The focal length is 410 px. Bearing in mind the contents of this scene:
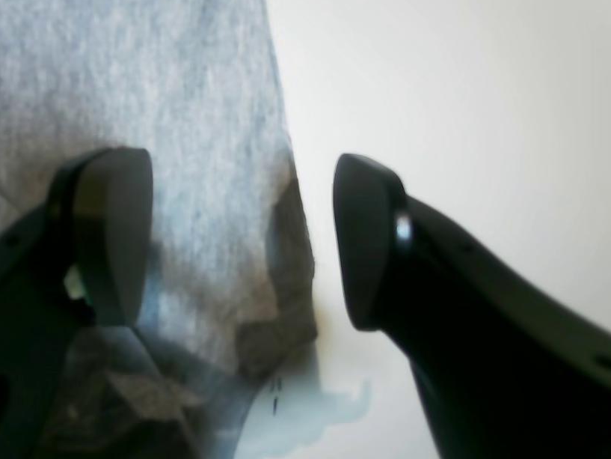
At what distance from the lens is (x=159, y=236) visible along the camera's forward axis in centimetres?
12.9

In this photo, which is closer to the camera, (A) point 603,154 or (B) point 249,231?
(B) point 249,231

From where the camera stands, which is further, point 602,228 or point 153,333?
point 602,228

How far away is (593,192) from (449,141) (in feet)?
0.29

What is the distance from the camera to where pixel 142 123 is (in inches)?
4.81

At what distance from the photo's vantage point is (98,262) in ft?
0.25

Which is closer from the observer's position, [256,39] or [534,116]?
[256,39]

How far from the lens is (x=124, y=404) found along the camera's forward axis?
0.12 m

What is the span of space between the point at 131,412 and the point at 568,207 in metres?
0.20

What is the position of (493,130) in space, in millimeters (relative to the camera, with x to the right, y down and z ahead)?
(76, -41, 182)

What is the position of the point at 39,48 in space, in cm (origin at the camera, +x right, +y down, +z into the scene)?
(-7.8, -5.3, 10.7)

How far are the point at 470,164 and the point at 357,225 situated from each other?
4.03 inches

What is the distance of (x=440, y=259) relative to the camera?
78 millimetres

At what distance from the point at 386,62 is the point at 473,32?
0.04m

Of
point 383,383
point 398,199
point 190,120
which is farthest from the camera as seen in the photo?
point 383,383

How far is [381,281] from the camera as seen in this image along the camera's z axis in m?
0.09

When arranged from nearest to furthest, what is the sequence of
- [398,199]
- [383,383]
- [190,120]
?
1. [398,199]
2. [190,120]
3. [383,383]

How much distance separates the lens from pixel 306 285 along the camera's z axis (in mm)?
153

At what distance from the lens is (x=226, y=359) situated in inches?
5.71

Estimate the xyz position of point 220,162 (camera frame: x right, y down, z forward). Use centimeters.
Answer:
(-2.8, -2.2, 13.3)

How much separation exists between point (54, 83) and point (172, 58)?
36mm

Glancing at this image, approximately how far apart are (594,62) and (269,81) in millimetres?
156

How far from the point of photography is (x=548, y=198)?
20.2 centimetres
